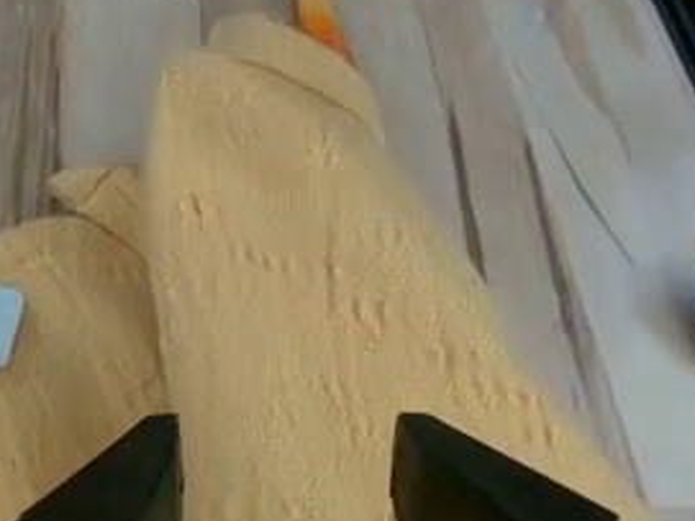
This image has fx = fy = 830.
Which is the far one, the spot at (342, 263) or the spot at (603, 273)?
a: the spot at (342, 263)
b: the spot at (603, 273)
b
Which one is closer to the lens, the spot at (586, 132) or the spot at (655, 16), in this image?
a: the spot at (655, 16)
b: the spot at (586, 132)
b
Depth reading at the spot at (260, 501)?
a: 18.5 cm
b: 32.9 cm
a
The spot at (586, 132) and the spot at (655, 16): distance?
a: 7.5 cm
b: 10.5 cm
b
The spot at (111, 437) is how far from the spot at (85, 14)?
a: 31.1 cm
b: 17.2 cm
b
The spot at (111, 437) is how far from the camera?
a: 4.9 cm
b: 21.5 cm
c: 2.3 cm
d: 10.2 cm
b
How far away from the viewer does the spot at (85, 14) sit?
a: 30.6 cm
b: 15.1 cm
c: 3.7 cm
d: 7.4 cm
a
